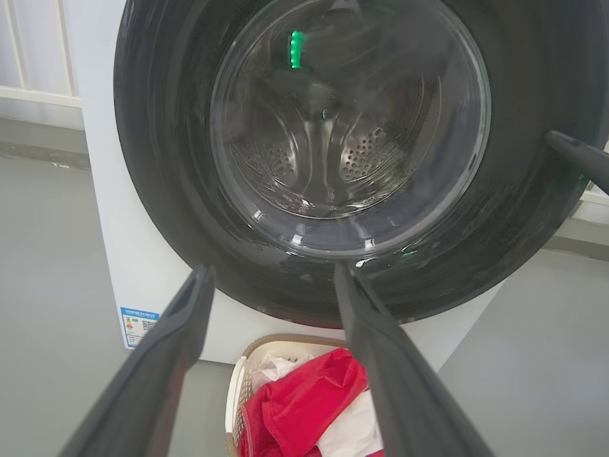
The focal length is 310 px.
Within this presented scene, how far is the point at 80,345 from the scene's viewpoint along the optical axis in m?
0.529

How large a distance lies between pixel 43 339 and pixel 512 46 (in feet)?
2.684

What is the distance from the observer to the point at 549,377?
32.50 inches

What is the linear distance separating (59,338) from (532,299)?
1428 mm

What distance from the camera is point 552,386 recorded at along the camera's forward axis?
0.801m

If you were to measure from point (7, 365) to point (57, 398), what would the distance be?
11.7cm

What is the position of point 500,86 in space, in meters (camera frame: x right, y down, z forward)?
(0.205, -0.149, 0.341)

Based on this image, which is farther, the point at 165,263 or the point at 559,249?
the point at 559,249

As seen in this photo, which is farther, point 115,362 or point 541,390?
point 541,390

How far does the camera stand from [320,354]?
523 millimetres

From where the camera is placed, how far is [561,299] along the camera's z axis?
1197 mm

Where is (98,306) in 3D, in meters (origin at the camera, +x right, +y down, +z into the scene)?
(-0.439, 0.168, 0.609)

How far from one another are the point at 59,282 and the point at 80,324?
5.54 inches

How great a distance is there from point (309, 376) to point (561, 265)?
4.397 feet

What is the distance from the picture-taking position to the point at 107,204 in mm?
401

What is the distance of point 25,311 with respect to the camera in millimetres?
548

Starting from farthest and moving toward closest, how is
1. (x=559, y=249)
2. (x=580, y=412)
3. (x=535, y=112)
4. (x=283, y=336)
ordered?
(x=559, y=249)
(x=580, y=412)
(x=283, y=336)
(x=535, y=112)

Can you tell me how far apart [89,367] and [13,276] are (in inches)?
12.38

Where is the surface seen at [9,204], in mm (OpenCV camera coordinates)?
(-838, -73, 782)

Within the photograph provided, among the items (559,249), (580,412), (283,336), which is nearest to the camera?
(283,336)

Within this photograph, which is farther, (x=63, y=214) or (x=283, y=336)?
(x=63, y=214)

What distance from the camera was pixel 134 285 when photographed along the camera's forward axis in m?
0.473

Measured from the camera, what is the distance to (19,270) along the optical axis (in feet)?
2.036
